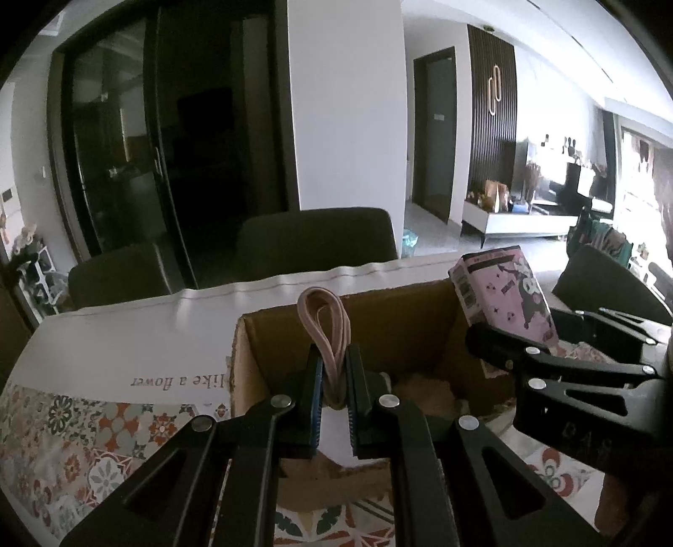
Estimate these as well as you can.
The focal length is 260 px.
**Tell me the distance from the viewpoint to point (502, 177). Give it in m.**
roughly 2.199 meters

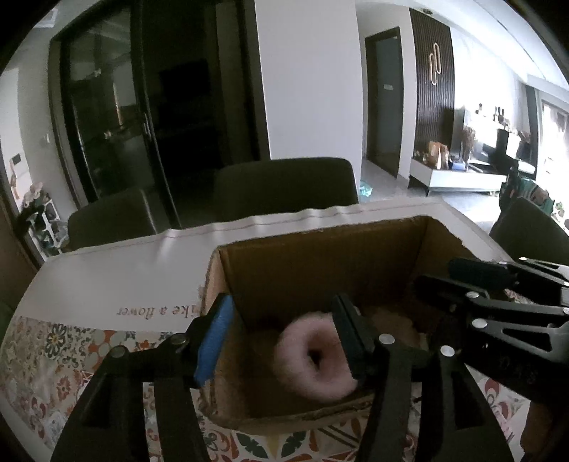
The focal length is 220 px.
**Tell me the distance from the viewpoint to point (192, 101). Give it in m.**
roughly 1.094 meters

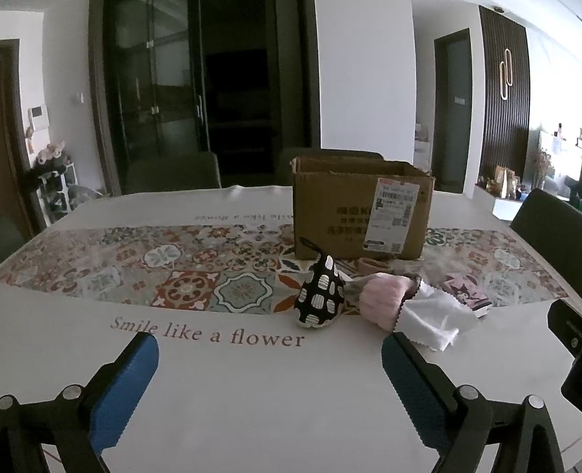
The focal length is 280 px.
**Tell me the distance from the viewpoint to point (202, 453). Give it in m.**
roughly 0.186 meters

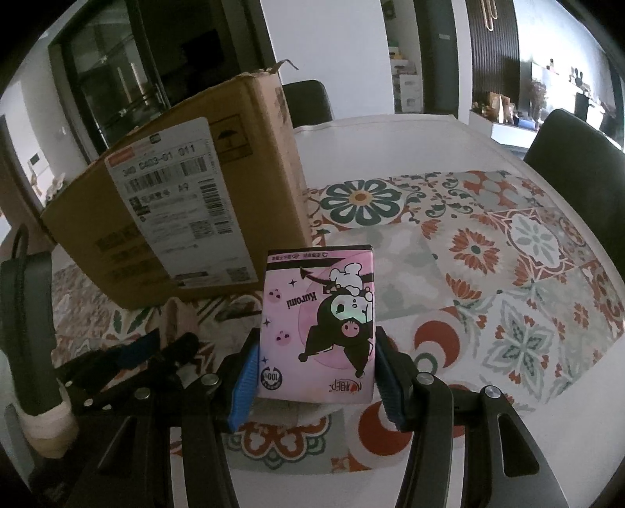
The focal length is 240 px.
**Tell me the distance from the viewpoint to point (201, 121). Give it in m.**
roughly 0.090 meters

